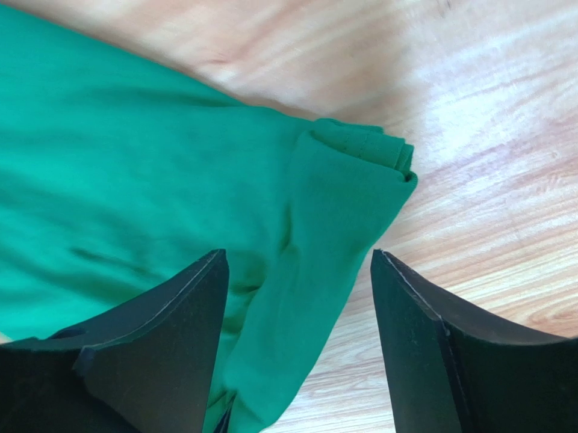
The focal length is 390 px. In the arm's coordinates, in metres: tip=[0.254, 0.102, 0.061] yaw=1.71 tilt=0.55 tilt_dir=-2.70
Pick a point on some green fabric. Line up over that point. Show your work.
Green fabric: at (102, 170)
Going straight down, the gripper lands at: (314, 223)
Offset right in the image ~ -0.114 m
Offset up in the image ~ 0.021 m
Image right, in the arm's axes = (cos(yaw), sin(yaw)) = (cos(1.71), sin(1.71)) = (-0.139, 0.990)
Image up, in the arm's axes = (-sin(yaw), cos(yaw)) = (-0.990, -0.139)
Move = offset right * image right + offset up * image up = -0.114 * (-0.139, 0.990) + 0.021 * (-0.990, -0.139) = (-0.005, -0.116) m
Target = tip + move = (0.254, 0.102) + (-0.005, -0.116) = (0.249, -0.014) m
Distance to move = sqrt((-0.005)**2 + (-0.116)**2) = 0.116 m
Lined up before moving (within 0.02 m)? 0.116 >= 0.02, so no
